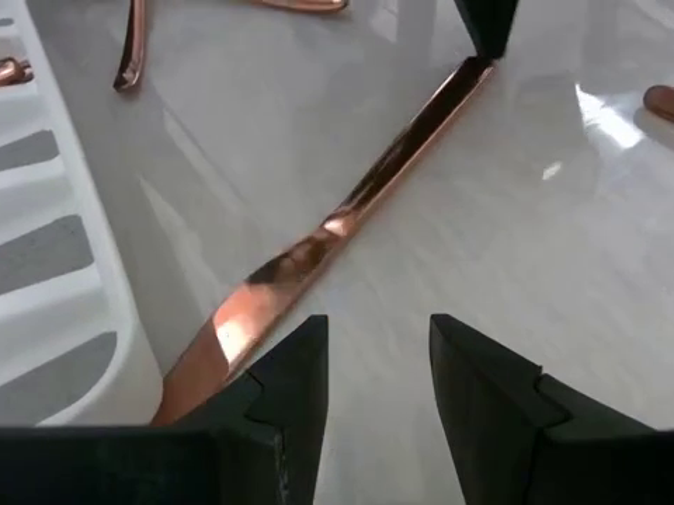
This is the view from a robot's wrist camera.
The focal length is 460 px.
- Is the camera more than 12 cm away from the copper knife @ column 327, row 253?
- yes
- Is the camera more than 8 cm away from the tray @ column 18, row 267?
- yes
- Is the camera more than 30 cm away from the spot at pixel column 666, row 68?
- no
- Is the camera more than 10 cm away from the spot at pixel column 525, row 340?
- yes
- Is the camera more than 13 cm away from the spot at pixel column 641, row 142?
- yes
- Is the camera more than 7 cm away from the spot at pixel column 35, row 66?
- yes
